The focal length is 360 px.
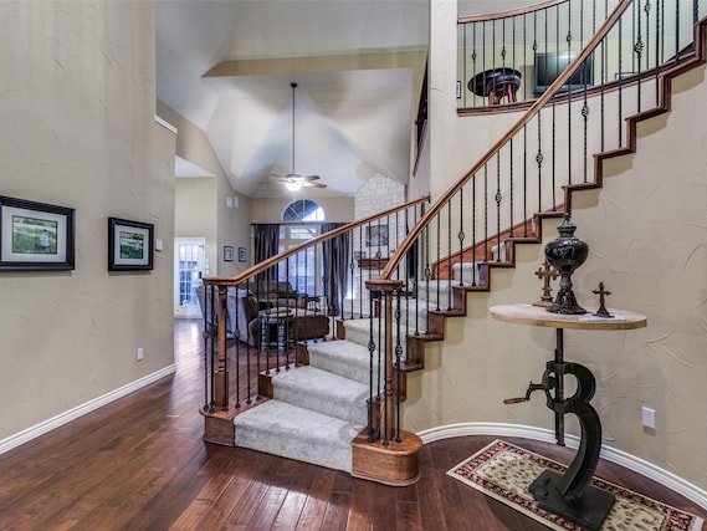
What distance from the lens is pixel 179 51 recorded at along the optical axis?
18.8 feet

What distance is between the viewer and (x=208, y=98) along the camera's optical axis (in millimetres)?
6874

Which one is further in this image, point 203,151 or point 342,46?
point 203,151

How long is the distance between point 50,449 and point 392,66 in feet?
20.9

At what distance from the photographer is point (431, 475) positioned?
7.07 ft

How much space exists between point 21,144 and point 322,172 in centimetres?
697

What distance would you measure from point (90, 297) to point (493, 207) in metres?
3.82

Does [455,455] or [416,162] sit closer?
[455,455]

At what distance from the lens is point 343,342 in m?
3.19

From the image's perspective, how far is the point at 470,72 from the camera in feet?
19.9

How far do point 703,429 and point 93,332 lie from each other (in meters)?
4.33

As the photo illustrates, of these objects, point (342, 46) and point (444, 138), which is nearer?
point (444, 138)

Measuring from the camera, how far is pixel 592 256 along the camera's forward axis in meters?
2.32

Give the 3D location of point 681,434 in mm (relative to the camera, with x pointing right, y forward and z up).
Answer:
(1826, 1950, -939)

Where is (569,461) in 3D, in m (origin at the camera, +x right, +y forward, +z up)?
(1.39, 2.28, -1.26)

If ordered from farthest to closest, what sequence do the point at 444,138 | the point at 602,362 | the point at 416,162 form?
the point at 416,162, the point at 444,138, the point at 602,362

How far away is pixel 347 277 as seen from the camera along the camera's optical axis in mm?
9483

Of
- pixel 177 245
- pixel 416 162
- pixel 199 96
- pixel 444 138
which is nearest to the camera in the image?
pixel 444 138

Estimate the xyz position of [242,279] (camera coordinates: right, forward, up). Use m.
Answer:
(-0.76, 2.56, -0.09)

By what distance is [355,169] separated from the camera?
9.10 meters

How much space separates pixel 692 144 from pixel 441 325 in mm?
1742

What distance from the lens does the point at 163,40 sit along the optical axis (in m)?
5.45

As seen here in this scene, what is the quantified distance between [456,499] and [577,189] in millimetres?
2043
